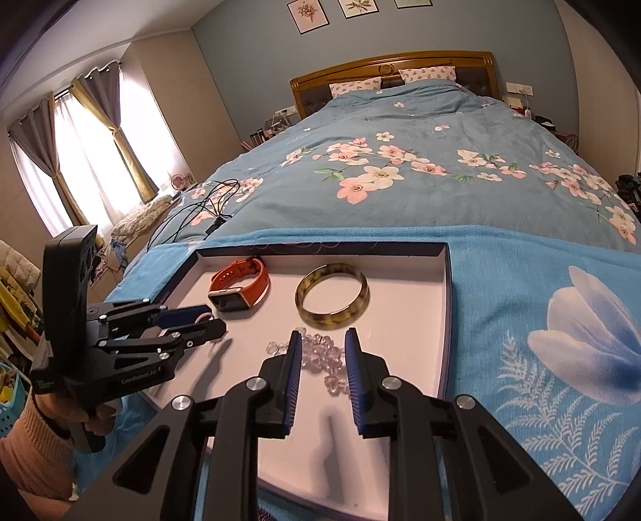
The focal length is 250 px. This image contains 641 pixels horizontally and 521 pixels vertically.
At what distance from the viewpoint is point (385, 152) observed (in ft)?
2.042

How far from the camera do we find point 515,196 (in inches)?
13.59

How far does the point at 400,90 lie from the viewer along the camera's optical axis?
1308 millimetres

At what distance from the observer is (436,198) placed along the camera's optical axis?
0.376m

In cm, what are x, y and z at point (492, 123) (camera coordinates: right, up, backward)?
(73.4, 66.5, -71.1)

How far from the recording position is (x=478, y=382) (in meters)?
0.120

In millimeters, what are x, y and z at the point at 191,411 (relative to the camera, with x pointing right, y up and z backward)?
(-41, -42, -61)

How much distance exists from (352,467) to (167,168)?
289.8cm

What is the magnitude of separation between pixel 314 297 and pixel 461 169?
1.661ft

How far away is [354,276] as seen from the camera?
0.705ft

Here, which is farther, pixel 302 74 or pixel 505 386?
pixel 302 74

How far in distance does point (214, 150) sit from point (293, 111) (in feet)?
3.093

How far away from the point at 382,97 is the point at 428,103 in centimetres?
38.9

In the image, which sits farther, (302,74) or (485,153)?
(302,74)

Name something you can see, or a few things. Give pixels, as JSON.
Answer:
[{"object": "clear bead bracelet", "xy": [321, 352]}]

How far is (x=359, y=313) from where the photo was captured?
0.187 metres

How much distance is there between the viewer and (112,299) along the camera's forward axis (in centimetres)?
36.2

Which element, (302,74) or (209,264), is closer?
(209,264)
